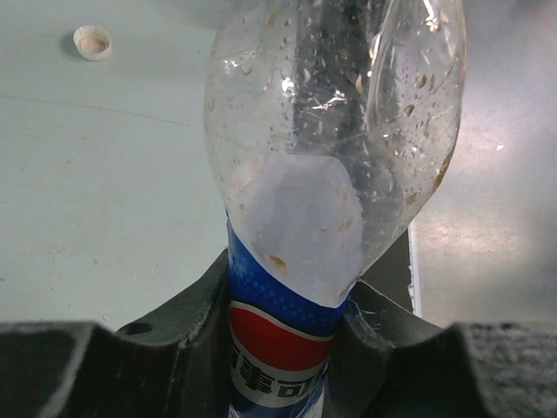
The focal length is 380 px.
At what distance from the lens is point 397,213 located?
86 mm

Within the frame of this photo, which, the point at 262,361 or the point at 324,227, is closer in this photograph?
the point at 324,227

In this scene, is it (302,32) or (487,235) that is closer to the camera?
(302,32)

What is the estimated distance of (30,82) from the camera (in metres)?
0.322

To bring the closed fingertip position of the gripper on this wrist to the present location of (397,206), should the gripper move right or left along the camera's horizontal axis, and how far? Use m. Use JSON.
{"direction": "right", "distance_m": 0.026}

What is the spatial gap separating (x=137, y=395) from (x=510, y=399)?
0.142ft

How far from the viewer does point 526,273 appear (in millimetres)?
406

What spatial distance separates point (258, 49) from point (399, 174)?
41 millimetres

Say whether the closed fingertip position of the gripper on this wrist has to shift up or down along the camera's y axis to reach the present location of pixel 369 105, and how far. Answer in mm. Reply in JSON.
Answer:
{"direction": "up", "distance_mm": 40}

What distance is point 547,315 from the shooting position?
39.7 centimetres

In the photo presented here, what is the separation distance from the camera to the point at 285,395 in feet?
0.358

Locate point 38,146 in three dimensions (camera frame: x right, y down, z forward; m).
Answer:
(-0.196, -0.051, 0.309)

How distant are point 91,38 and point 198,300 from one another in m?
0.346

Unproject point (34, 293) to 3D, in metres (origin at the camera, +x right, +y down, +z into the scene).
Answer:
(-0.179, 0.062, 0.277)

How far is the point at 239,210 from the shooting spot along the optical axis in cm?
8.6

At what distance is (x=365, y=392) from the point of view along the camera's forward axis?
0.056 m

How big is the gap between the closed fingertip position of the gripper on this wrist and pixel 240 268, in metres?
0.055

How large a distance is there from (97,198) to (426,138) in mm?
290

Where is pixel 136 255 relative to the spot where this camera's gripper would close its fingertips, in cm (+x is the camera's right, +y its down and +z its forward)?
(-11.7, 2.0, 15.5)

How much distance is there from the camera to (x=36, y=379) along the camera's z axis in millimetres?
32

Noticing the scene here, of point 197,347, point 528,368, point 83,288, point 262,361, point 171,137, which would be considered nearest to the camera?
point 528,368

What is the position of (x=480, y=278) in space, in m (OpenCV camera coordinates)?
(0.214, 0.073, 0.387)

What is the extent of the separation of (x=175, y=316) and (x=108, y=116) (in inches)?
11.82

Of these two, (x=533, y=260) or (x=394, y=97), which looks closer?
(x=394, y=97)

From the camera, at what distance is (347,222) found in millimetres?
82

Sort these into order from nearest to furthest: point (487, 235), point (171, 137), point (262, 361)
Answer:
point (262, 361) < point (171, 137) < point (487, 235)
